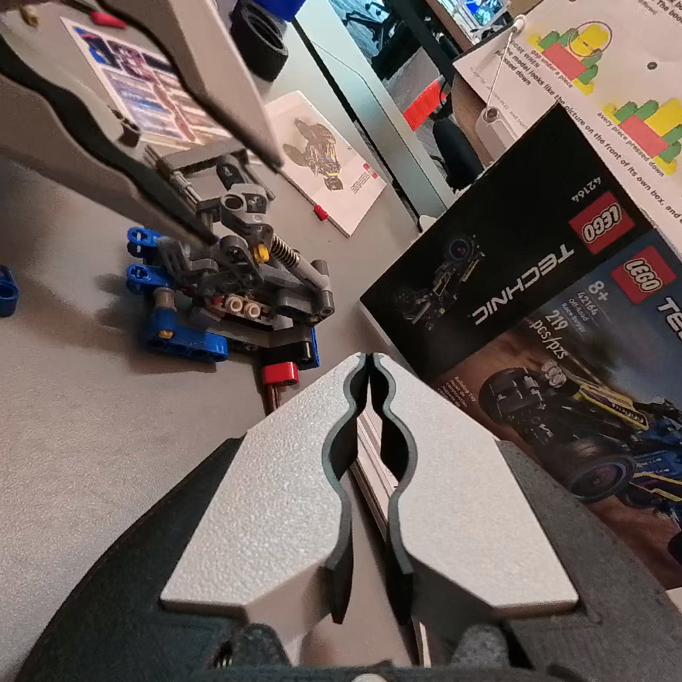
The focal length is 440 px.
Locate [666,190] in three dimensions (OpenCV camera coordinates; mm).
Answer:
(227, -102, 307)

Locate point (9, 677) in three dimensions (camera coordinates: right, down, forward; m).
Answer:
(-0.072, 0.074, 0.093)

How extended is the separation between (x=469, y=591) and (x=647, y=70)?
16.21 inches

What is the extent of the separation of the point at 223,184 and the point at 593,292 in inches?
7.93

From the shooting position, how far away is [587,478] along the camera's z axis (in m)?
0.237

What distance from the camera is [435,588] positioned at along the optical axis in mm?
63

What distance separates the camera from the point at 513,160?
21.5cm

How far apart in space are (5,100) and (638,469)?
29.5 cm

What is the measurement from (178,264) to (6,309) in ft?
0.167

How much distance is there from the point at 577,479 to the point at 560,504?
0.201 meters

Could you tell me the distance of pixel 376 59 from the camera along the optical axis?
92.44 inches

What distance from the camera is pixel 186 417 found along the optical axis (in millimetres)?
159

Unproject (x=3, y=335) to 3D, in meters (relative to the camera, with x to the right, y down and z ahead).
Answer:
(-0.099, 0.000, 0.139)

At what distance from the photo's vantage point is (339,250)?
30.7 centimetres

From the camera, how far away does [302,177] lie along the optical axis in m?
0.328

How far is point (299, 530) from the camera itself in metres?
0.071

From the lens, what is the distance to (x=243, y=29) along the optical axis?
0.366m
